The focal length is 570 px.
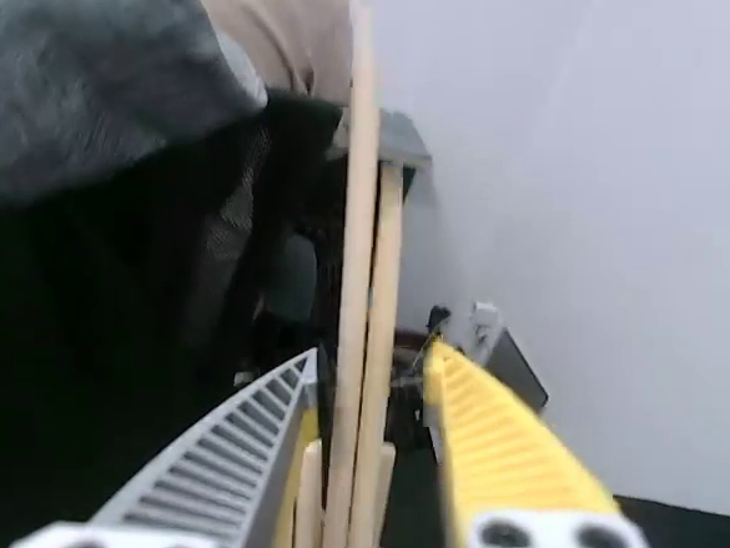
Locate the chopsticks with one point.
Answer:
[362, 278]

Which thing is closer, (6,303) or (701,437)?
(6,303)

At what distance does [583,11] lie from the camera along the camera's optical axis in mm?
1297

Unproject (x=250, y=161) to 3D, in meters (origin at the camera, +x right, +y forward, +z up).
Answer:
(-0.093, 0.456, 0.091)

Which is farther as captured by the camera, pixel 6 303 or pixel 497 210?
pixel 497 210

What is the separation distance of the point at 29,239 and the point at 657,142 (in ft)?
3.211

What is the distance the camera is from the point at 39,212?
0.418m

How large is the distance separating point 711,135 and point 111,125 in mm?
916

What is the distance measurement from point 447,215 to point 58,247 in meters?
1.212

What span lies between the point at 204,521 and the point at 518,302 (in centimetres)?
130.2

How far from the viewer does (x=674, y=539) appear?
0.460 meters

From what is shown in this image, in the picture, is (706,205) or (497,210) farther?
(497,210)

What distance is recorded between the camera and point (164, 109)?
0.969 ft

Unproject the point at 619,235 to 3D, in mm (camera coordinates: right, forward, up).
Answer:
(468, 1049, 71)

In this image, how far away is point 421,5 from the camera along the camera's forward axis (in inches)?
54.52

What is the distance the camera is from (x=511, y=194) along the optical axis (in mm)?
1437

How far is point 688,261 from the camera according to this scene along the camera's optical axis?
2.935 ft

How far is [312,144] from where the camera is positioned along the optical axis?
1.489ft
